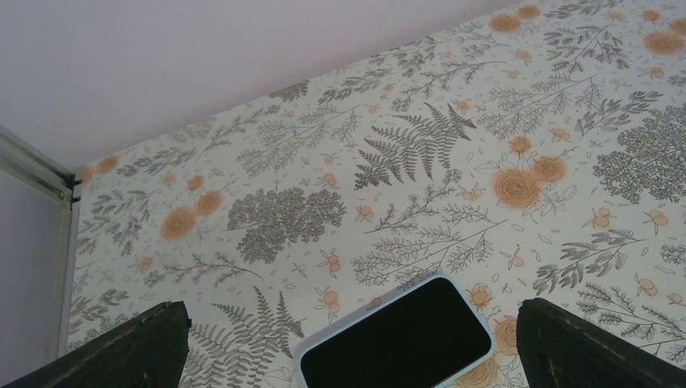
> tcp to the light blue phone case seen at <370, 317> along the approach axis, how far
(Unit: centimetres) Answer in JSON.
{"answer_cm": 15.4}
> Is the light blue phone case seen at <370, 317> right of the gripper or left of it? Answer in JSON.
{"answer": "right"}
